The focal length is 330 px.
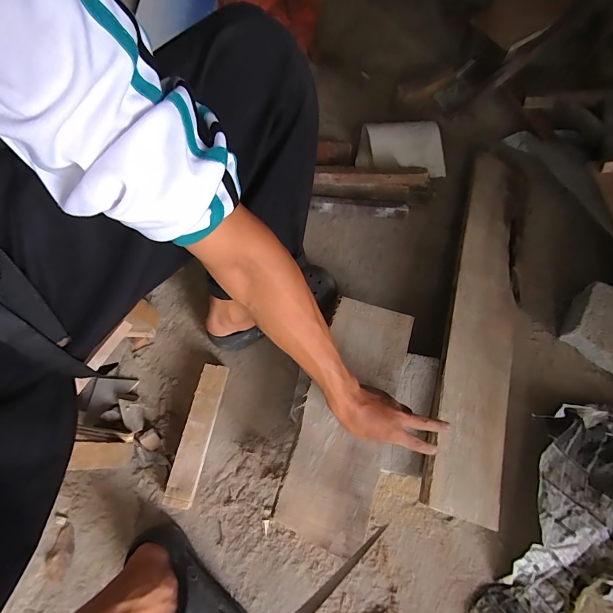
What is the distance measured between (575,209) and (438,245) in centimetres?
35.5

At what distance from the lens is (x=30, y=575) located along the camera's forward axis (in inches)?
22.12

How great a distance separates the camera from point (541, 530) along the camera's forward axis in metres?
0.507

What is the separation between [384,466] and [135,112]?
0.556m

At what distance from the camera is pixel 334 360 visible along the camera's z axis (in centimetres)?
41.6

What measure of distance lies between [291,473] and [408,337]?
0.995 ft

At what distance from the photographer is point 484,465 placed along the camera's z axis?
555 millimetres

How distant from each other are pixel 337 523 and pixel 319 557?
0.101 metres

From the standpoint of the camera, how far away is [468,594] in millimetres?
522

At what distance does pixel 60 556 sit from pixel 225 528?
28.0cm

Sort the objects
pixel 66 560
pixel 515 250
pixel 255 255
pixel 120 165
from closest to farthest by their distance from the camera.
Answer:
pixel 120 165 < pixel 255 255 < pixel 66 560 < pixel 515 250

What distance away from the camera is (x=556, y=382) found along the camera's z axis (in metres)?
0.636

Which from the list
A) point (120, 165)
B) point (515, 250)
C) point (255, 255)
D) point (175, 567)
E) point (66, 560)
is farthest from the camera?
point (515, 250)

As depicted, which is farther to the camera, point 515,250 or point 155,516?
point 515,250

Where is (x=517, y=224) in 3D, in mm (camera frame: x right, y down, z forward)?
(485, -189, 768)

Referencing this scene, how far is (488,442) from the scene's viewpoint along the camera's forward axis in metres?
0.571

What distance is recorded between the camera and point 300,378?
2.009ft

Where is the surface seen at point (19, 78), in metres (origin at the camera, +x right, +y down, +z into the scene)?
(-0.140, -0.111, 0.163)

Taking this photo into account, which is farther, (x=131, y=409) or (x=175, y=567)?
(x=131, y=409)

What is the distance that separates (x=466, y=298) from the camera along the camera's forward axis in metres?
0.650

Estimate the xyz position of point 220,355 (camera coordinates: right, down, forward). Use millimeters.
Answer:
(-177, 101, 691)

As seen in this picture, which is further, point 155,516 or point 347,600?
point 155,516

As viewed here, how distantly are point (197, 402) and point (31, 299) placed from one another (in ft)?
1.125
